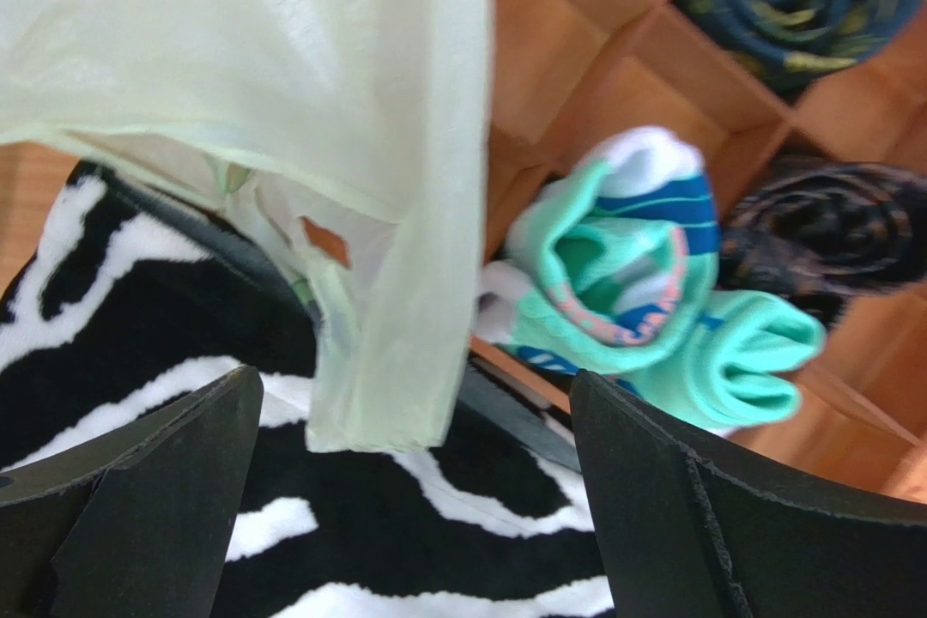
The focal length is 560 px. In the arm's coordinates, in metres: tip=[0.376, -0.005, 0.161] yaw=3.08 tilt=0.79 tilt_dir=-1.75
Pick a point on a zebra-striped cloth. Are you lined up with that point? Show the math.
Zebra-striped cloth: at (119, 323)
Going straight down, the gripper lands at: (406, 368)
Gap right in the image ≈ -0.119 m
Gap up in the image ≈ 0.006 m
Image right, in the arm's axes = (cos(yaw), sin(yaw)) = (cos(3.08), sin(3.08)) = (-0.998, 0.062)
Image up, in the arm's axes = (-sin(yaw), cos(yaw)) = (-0.062, -0.998)
Move = gap right * image right + gap up * image up = -0.119 * (-0.998, 0.062) + 0.006 * (-0.062, -0.998) = (0.118, -0.013) m
New position = tip + move = (0.376, -0.005) + (0.118, -0.013) = (0.494, -0.018) m
Distance to move = sqrt(0.118^2 + (-0.013)^2) = 0.119 m
Lined up (within 0.02 m)? 0.119 >= 0.02, so no
